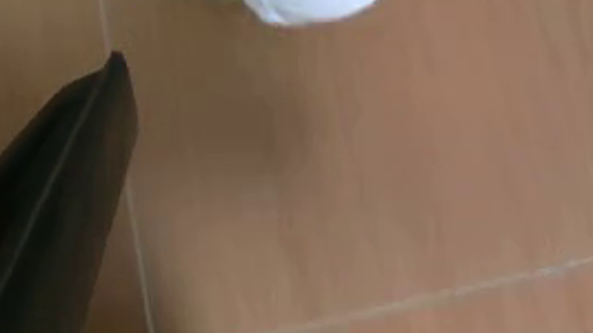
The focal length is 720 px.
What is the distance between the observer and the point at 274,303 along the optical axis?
70.6cm

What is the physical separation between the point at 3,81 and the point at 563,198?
0.595 meters

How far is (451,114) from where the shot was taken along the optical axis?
0.733m

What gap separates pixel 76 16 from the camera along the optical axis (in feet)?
2.613

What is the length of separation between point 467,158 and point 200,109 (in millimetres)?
279

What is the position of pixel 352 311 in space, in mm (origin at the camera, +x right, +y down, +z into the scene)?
(54, 138, 697)

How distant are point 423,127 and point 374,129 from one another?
5.0 cm

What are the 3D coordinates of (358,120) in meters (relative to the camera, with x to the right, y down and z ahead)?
(0.065, -0.047, 0.740)

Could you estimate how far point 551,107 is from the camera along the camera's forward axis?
0.727 meters

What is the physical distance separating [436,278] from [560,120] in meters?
0.208

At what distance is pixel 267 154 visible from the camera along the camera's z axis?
0.740 metres

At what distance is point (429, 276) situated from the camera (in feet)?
2.284

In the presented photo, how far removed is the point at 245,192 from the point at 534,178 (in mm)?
290

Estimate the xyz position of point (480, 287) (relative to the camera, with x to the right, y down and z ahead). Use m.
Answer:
(0.177, 0.116, 0.690)

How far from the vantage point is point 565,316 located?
2.218 ft

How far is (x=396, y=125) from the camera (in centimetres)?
73.5

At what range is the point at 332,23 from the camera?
768 millimetres

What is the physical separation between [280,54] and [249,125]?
0.276 feet
